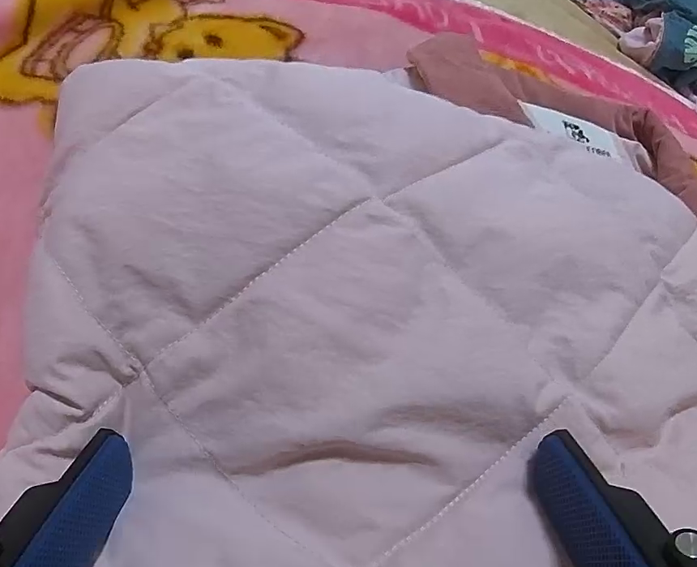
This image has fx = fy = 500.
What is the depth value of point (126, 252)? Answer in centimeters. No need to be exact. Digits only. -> 12
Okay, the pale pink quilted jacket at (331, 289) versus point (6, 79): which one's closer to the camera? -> pale pink quilted jacket at (331, 289)
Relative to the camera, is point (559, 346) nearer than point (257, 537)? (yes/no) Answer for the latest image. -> no
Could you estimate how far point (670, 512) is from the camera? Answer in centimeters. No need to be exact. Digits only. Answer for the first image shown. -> 10
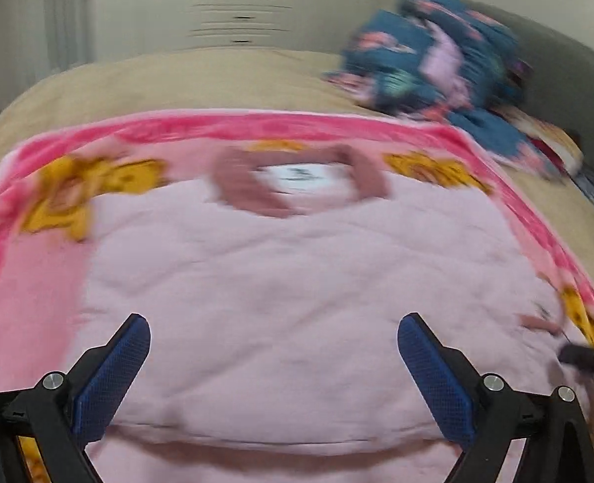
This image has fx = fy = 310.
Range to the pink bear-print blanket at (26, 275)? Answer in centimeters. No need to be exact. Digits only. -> 23
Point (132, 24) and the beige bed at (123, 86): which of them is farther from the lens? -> point (132, 24)
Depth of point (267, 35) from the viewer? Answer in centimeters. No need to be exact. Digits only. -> 208
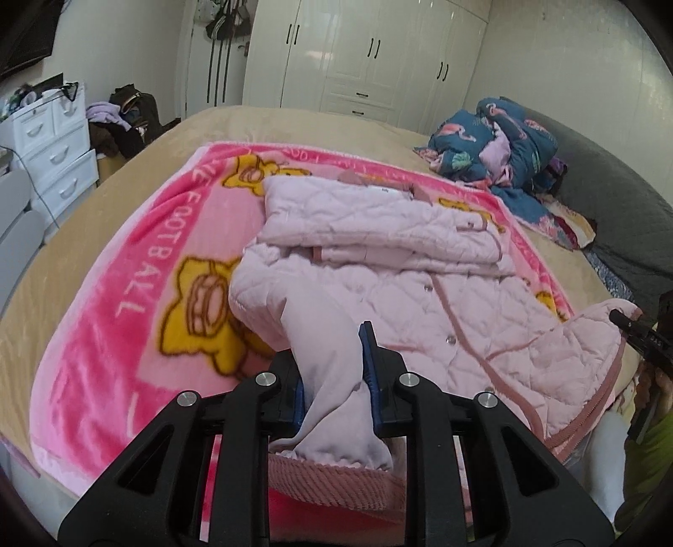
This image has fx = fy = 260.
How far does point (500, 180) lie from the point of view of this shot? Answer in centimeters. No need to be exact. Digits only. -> 97
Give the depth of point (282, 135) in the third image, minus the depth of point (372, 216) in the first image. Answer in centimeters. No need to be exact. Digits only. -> 80
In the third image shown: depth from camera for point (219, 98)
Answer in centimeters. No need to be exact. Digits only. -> 244
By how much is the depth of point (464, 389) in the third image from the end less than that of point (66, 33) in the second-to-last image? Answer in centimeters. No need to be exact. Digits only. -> 158
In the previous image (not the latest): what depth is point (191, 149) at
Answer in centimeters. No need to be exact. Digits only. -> 45
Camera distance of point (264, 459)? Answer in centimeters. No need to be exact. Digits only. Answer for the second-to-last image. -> 15
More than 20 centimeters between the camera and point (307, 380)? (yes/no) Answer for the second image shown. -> no
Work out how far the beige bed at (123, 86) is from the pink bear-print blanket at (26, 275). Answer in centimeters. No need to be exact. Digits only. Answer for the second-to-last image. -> 78
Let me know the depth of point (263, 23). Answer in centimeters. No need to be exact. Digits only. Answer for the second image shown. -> 199
